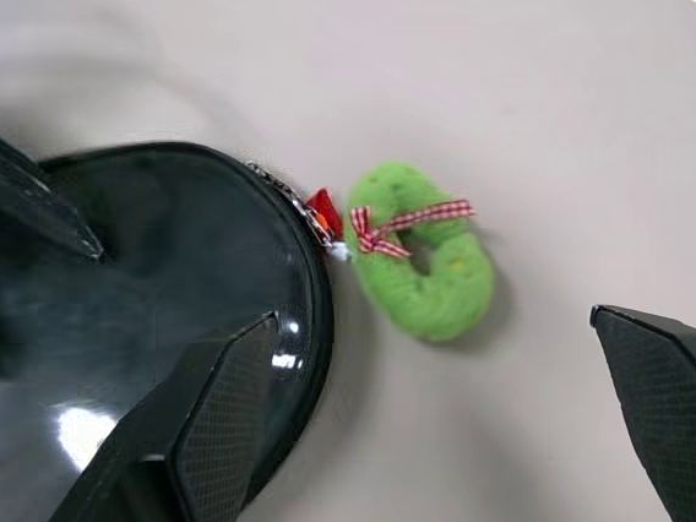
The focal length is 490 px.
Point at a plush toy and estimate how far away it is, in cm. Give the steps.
Location: (422, 265)
Edge pixels: (357, 272), (472, 233)
Apparent size = sqrt((472 - 357)**2 + (272 - 233)**2) = 121 px
Actual size ~ 5.0 cm
Distance = focal length * actual size / apparent size = 490 * 5.0 / 121 = 20.2 cm
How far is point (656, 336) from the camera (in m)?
0.080
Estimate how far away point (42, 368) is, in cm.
16.2
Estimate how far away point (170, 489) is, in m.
0.060
